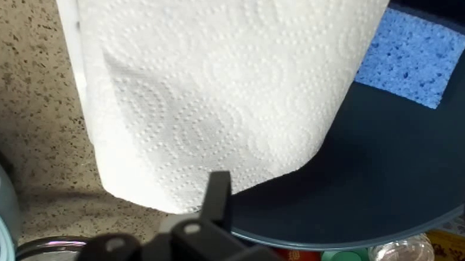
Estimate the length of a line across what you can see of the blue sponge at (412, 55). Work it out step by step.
True size ≈ 6.1 cm
Edge pixels: (398, 95), (427, 16)
Size in pixels = √((427 − 398)² + (95 − 16)²) = 84 px
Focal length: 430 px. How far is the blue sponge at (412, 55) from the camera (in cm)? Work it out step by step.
Distance = focal length × true size / size in pixels = 430 × 6.1 / 84 = 31.2 cm
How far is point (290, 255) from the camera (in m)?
0.39
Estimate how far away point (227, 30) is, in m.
0.20
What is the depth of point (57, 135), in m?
0.43
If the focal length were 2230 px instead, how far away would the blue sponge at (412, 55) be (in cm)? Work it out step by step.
Distance = focal length × true size / size in pixels = 2230 × 6.1 / 84 = 161.9 cm
